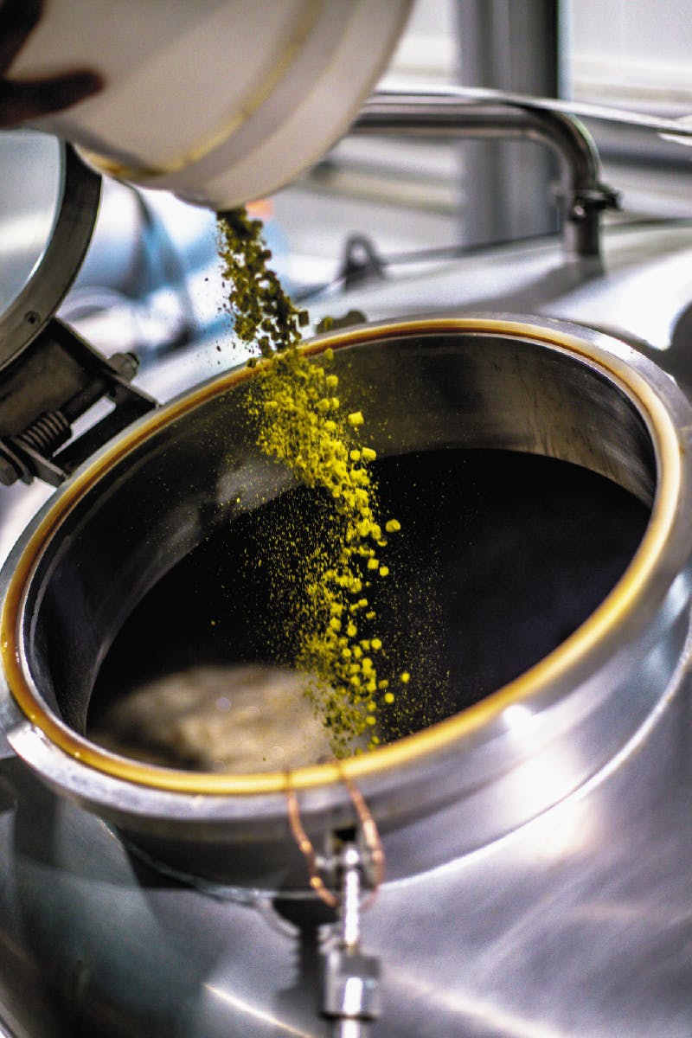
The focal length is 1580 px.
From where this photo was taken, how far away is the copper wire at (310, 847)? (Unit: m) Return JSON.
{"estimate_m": 0.824}

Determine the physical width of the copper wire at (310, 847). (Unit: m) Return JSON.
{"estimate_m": 0.041}

